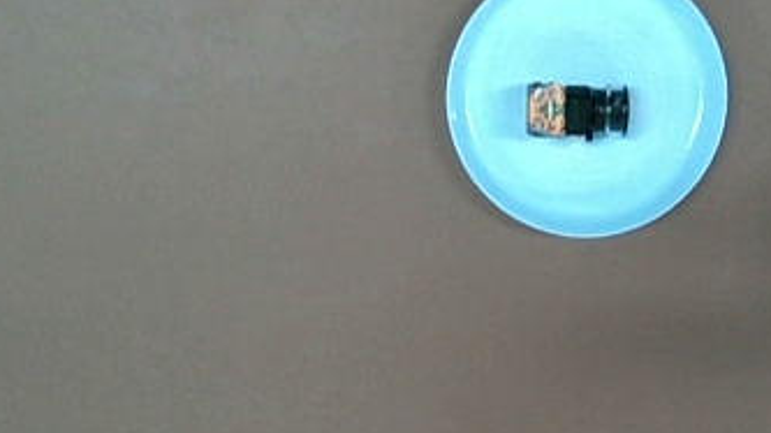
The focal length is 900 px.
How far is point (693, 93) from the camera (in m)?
0.602
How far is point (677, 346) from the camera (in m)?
0.631
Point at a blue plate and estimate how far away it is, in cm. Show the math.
Location: (582, 19)
Edge pixels: (448, 97), (725, 97)
Apparent size = 725 - 448 = 277 px
Actual size ≈ 18.5 cm
Distance = focal length * actual size / apparent size = 900 * 18.5 / 277 = 60.1 cm
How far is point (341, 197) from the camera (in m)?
0.616
